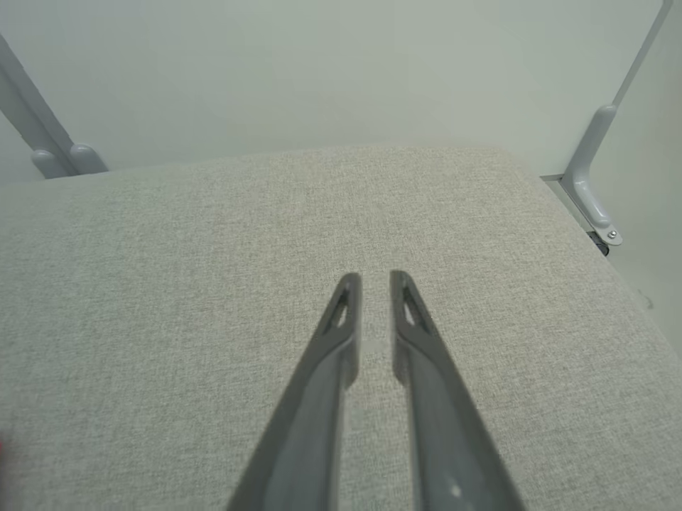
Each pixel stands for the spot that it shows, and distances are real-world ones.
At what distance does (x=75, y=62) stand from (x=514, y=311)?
64.8cm

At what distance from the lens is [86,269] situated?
24.5 centimetres

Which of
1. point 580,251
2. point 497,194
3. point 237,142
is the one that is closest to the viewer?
point 580,251

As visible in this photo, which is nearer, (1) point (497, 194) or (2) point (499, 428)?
(2) point (499, 428)

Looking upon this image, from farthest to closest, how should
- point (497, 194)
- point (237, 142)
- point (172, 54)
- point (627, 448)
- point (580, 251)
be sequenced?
point (237, 142), point (172, 54), point (497, 194), point (580, 251), point (627, 448)

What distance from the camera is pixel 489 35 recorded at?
0.527 metres

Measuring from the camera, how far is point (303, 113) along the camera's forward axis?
597mm

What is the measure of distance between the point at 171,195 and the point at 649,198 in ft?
3.579

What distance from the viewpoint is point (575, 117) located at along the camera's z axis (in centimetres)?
65.1

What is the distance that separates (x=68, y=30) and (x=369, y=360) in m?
0.596

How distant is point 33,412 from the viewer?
184 mm

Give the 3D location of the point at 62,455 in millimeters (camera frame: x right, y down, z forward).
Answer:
(-134, 97, 171)

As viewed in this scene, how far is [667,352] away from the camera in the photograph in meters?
0.206

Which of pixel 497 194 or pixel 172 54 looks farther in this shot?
pixel 172 54

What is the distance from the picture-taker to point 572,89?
0.607m

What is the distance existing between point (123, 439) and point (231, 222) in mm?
152

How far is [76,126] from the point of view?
1.894 feet

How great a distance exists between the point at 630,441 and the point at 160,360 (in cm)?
25.5

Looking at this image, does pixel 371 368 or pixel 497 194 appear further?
pixel 497 194

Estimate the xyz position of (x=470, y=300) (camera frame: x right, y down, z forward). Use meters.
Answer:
(0.084, 0.029, 0.222)

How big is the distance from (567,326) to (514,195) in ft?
0.432

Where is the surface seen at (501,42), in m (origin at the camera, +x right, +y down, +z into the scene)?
(0.254, -0.339, 0.536)

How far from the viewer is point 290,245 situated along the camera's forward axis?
0.254 meters
